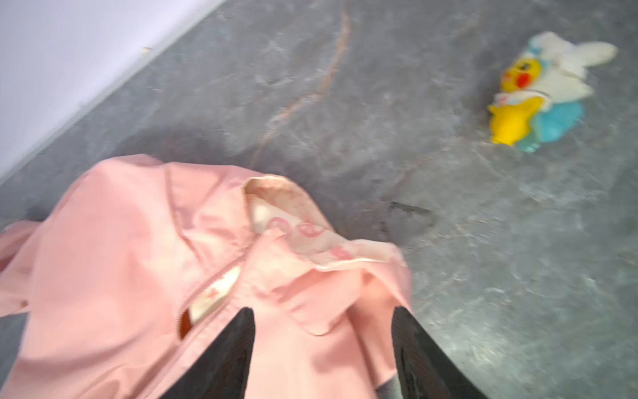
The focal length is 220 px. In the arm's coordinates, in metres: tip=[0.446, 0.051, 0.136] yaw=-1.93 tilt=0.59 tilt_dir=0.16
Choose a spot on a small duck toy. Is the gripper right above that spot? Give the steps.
Small duck toy: at (538, 93)
Spot straight below the gripper: (348, 274)
Error right in the picture ≈ 0.116 m
Error up in the picture ≈ 0.109 m
Picture right, in the arm's axes = (cos(yaw), sin(yaw)) = (cos(-1.93), sin(-1.93)) = (-0.352, -0.936)
Picture up, in the arm's axes = (-sin(yaw), cos(yaw)) = (0.936, -0.352)
Move = error right × picture right + error up × picture up = 0.116 × (-0.352, -0.936) + 0.109 × (0.936, -0.352) = (0.061, -0.147) m
Goal = tip + move = (0.446, 0.051) + (0.061, -0.147) = (0.507, -0.096) m
Distance to move = √(0.061² + (-0.147)²) = 0.159 m
Lined up (within 0.02 m)? 0.159 ≥ 0.02, so no
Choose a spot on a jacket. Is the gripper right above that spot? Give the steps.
Jacket: at (138, 258)
Spot straight below the gripper: (348, 274)
Error right in the picture ≈ -0.244 m
Error up in the picture ≈ -0.015 m, ignoring height (the point only appears above the landing spot because of the viewpoint)
Picture right, in the arm's axes = (cos(yaw), sin(yaw)) = (cos(-1.93), sin(-1.93)) = (-0.352, -0.936)
Picture up, in the arm's axes = (-sin(yaw), cos(yaw)) = (0.936, -0.352)
Move = error right × picture right + error up × picture up = -0.244 × (-0.352, -0.936) + (-0.015) × (0.936, -0.352) = (0.072, 0.234) m
Goal = tip + move = (0.446, 0.051) + (0.072, 0.234) = (0.518, 0.285) m
Distance to move = √(0.072² + 0.234²) = 0.245 m
Lined up (within 0.02 m)? 0.245 ≥ 0.02, so no
